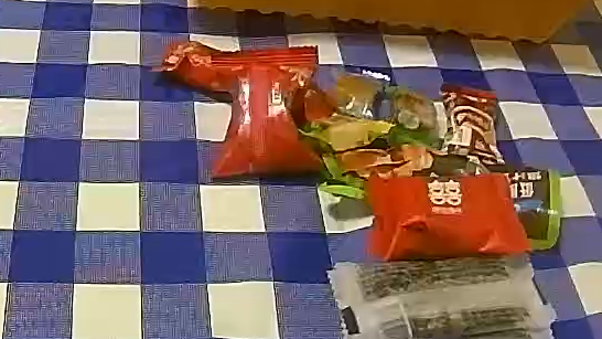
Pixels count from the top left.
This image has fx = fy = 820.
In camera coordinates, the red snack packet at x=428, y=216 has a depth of 339 millimeters.
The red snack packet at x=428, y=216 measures 34 millimeters across.
